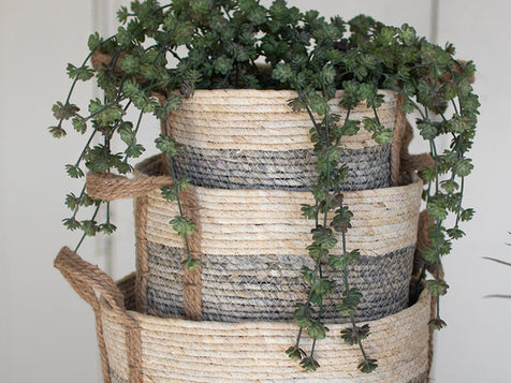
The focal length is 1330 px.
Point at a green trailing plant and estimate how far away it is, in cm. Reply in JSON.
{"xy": [315, 79], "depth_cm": 137.3}
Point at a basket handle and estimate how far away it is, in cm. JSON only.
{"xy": [122, 186], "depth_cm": 138.0}
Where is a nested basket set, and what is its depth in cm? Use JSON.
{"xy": [243, 324], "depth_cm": 141.1}
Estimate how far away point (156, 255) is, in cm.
148.5
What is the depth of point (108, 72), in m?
1.45
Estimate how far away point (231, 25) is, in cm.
142.7
